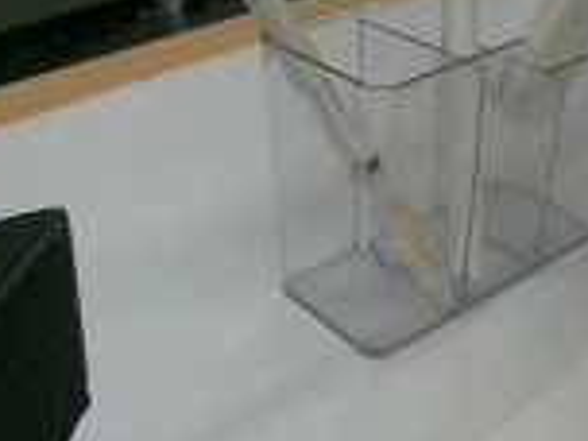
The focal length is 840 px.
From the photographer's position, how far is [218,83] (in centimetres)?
50.4

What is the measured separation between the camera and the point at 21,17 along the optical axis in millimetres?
1886

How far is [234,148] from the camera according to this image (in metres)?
0.434

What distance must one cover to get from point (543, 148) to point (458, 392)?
0.091 m

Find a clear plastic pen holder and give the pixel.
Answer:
[520,234]

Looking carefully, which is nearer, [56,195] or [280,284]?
[280,284]

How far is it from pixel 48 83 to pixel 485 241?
35.9 cm

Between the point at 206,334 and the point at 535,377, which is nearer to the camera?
the point at 535,377

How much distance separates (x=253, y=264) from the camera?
34.9 cm

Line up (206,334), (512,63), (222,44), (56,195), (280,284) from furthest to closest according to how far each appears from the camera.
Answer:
1. (222,44)
2. (56,195)
3. (280,284)
4. (206,334)
5. (512,63)

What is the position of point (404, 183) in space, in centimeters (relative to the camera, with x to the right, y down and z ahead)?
(3.5, -1.1, 26.2)

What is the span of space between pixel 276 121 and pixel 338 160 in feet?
0.098

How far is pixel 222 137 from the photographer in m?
0.445

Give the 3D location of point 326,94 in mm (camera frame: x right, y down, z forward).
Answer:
(10, -37, 258)

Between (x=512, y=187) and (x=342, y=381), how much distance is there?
0.297 ft

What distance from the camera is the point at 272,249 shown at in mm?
356

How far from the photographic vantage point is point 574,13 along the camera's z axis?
303mm

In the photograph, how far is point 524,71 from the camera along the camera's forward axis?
269 mm
